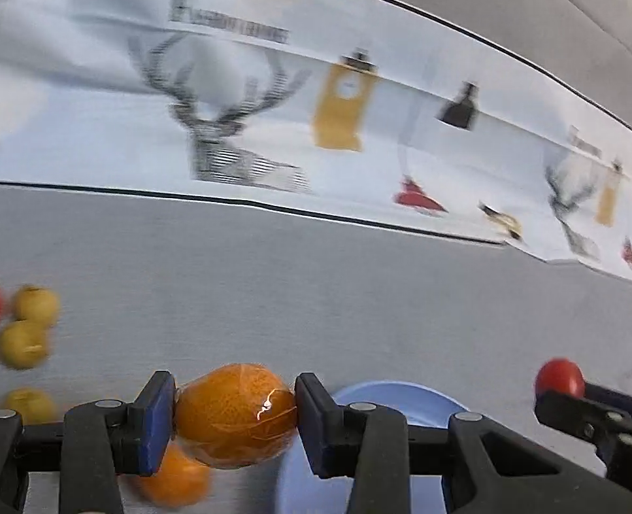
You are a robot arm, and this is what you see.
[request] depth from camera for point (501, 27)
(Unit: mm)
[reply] about 554 millimetres
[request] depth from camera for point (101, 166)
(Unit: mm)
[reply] about 374 millimetres
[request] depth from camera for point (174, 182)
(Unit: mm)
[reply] about 400 millimetres
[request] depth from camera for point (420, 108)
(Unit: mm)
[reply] about 587 millimetres
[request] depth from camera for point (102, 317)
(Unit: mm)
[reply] about 279 millimetres
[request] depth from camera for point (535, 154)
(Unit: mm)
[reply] about 695 millimetres
